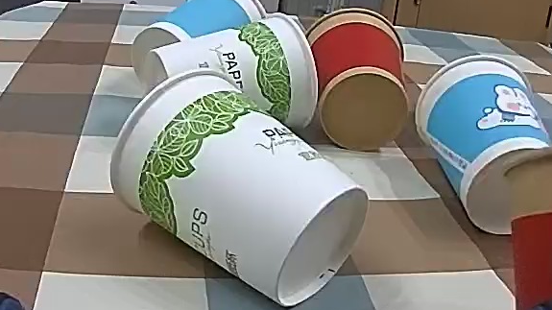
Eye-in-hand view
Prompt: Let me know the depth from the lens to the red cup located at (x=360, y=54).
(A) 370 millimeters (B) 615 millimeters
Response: A

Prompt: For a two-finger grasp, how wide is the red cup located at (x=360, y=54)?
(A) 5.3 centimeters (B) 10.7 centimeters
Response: A

